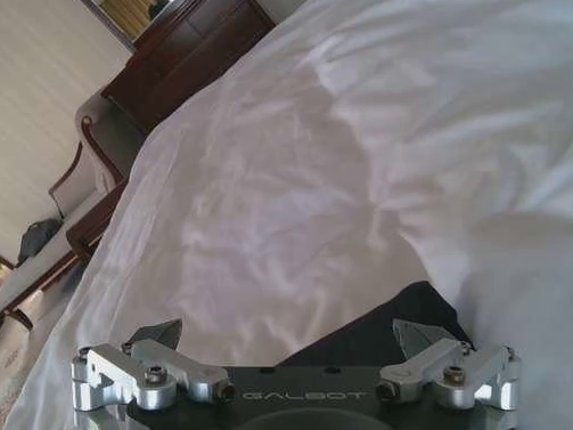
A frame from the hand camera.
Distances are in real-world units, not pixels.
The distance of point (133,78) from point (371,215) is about 2872 millimetres.
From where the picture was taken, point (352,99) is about 583 millimetres away.
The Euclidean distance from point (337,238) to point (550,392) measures 242 millimetres.
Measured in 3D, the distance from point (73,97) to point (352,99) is 3405 millimetres.
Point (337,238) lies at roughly 436 millimetres from the camera.
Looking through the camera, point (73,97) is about 3407 millimetres away.
